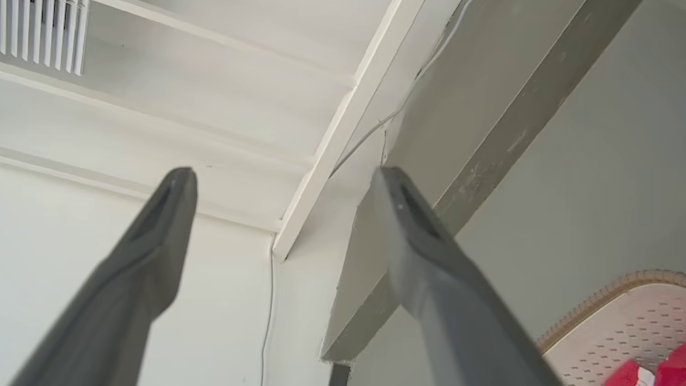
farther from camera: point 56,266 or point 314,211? Point 314,211.
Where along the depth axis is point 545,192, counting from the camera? Roughly 698 mm.
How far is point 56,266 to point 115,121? Roughly 330 mm.
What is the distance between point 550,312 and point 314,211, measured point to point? Roughly 564 mm.
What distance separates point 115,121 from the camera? Roughly 909 mm.
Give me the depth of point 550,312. Roughly 647 mm.
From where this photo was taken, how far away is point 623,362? Roughly 448 mm.
